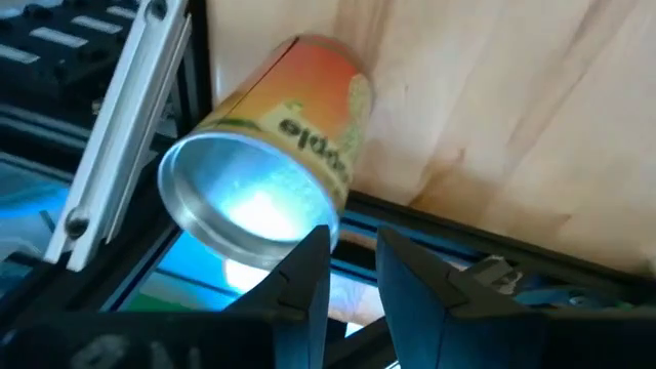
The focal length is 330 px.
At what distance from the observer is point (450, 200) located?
218mm

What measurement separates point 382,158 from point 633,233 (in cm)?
15.9

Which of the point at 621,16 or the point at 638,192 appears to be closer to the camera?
the point at 621,16

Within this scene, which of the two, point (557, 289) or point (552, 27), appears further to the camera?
point (557, 289)

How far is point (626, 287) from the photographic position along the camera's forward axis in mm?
216

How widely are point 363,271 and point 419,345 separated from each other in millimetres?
180

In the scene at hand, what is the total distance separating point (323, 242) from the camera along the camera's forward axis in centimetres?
8.6

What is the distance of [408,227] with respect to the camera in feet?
0.736

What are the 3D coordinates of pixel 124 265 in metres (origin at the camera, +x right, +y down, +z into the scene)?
(-0.102, 0.042, 0.166)

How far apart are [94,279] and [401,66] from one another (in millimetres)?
183

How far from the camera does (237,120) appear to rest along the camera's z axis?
104 mm

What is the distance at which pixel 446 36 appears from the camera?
157 mm

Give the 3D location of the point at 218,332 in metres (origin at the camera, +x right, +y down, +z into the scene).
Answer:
(-0.011, 0.015, 0.033)

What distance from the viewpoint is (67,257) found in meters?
0.153

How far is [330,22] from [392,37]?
0.032 meters

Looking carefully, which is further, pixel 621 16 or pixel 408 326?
pixel 621 16

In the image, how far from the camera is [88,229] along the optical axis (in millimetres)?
154

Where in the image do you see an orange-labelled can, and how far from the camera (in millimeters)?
(277, 133), 104 millimeters
